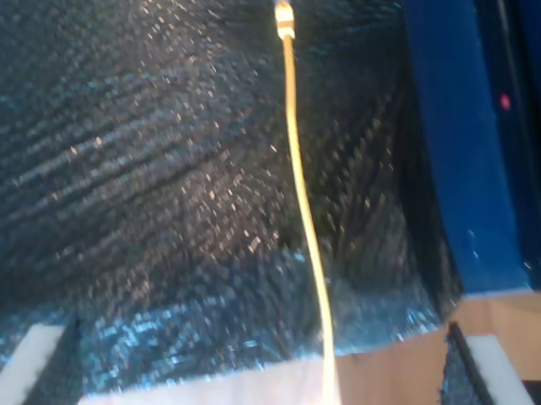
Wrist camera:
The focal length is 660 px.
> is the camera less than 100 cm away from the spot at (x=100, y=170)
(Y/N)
Y
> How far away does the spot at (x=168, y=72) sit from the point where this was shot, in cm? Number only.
48.1
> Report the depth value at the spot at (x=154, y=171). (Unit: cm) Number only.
46.9
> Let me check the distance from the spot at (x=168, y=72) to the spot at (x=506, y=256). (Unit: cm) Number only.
29.2
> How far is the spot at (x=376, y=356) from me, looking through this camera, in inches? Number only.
19.8
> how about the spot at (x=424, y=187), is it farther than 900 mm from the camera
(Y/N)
N
